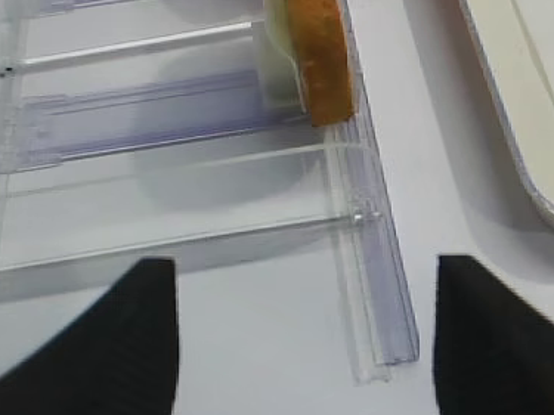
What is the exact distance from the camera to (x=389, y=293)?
31.0 cm

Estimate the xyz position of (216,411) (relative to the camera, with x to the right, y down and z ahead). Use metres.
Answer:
(-0.024, 0.080, 0.298)

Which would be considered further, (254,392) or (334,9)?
(254,392)

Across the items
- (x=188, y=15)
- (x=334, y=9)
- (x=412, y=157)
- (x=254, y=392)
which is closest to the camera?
(x=334, y=9)

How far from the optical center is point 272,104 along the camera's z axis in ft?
1.09

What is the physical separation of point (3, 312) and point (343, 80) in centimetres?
17.8

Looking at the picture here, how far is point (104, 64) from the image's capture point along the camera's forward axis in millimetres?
383

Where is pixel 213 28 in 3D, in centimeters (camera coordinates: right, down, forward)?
(-3.5, -9.7, 38.9)

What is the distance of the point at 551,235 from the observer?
32.0 centimetres

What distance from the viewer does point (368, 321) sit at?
1.007ft

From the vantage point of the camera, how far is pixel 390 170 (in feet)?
1.11

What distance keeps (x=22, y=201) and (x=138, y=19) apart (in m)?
0.12

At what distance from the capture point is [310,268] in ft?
1.05

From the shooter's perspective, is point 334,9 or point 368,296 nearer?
point 334,9

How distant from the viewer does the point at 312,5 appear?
0.26m

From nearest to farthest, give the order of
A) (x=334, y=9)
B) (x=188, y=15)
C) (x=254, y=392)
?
(x=334, y=9), (x=254, y=392), (x=188, y=15)

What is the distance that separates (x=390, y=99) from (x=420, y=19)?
0.06 m

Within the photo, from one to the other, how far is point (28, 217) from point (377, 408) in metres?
0.18

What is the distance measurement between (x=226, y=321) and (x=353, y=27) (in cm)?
17.1

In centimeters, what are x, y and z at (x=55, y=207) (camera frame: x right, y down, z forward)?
(-10.4, 0.0, 34.6)

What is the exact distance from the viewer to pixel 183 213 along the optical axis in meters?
0.34

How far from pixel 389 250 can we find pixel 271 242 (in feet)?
0.17
